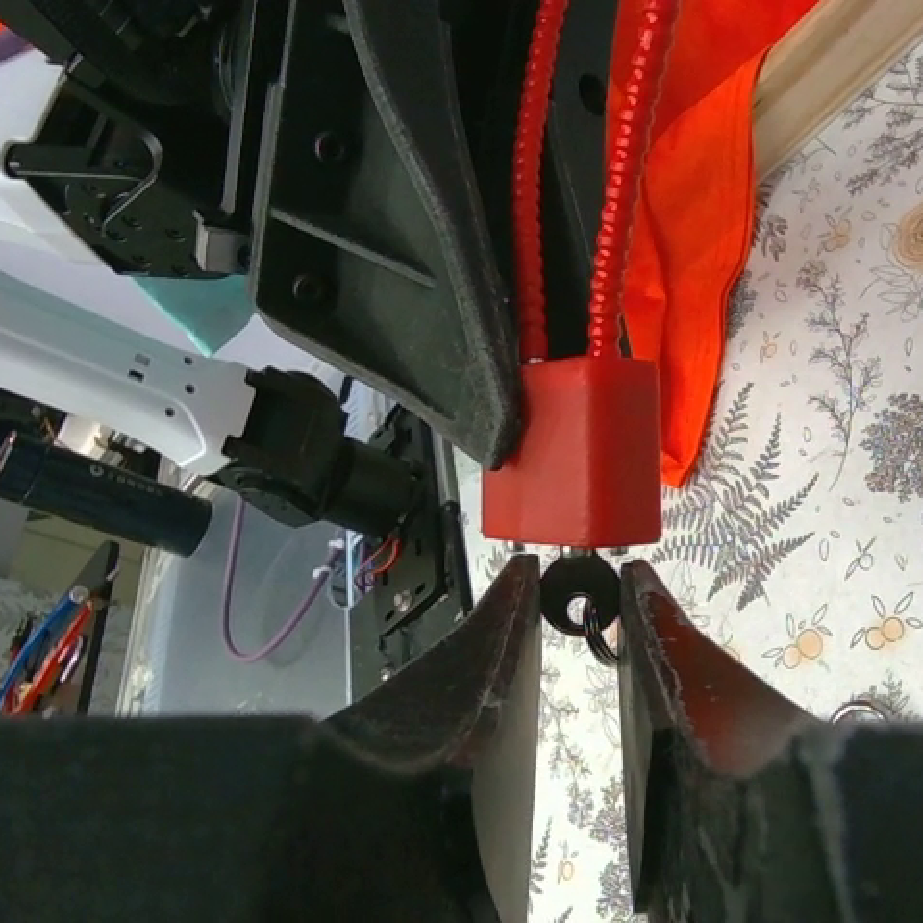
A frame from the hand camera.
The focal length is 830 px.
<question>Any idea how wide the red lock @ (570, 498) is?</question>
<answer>23 mm</answer>
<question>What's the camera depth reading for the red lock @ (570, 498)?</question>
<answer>134 mm</answer>
